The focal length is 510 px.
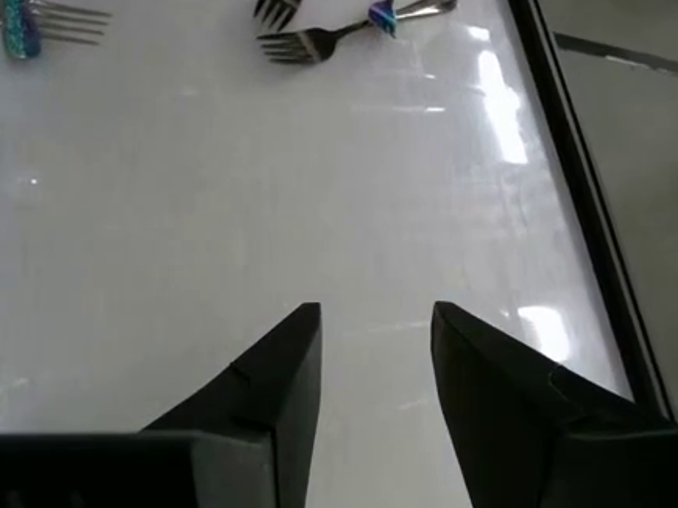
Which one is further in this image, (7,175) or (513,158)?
(513,158)

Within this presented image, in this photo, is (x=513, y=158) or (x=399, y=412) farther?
(x=513, y=158)

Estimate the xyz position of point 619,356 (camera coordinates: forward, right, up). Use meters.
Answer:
(0.398, 0.220, -0.080)

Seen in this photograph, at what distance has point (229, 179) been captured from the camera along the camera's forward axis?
295 millimetres

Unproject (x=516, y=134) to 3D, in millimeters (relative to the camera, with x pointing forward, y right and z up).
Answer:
(415, 146, 98)

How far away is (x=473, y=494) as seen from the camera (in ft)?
0.290

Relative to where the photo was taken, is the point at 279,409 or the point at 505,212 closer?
the point at 279,409

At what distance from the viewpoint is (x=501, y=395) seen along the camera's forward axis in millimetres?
76

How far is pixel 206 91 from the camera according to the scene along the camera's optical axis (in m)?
0.303

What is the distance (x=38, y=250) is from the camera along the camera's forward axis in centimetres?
24.2

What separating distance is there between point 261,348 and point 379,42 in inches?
13.49

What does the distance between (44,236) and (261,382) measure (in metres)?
0.220

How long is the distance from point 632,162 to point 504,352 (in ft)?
7.229

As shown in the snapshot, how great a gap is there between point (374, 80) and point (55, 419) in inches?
11.26

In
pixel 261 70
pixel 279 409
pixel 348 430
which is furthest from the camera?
pixel 261 70

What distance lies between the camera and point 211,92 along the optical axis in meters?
0.304

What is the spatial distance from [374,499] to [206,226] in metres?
0.177

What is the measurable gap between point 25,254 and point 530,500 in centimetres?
24.5

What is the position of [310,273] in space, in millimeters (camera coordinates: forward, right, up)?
(301, -17, -11)

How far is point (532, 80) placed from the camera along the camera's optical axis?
1.457 feet

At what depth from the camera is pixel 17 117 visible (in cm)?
25.3

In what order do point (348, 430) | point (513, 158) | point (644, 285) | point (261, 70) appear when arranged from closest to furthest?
point (348, 430)
point (261, 70)
point (513, 158)
point (644, 285)

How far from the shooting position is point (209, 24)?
0.316m
